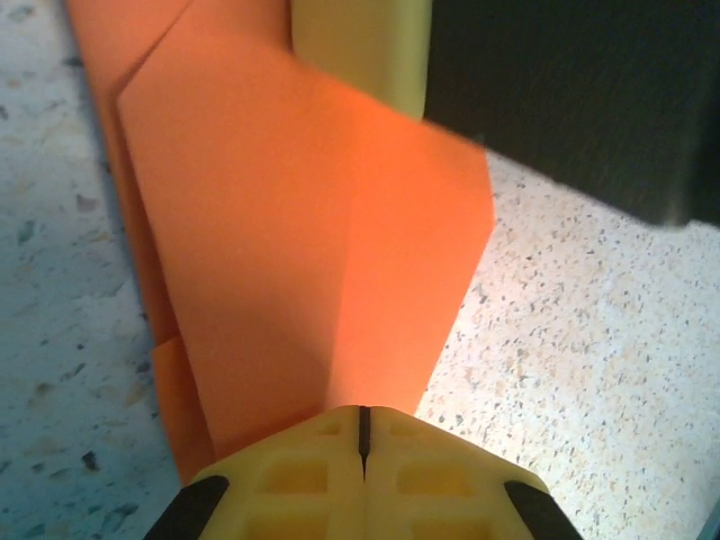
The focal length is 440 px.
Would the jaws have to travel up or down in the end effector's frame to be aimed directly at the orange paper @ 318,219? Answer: up
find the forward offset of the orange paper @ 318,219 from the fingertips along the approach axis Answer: 0.7 in
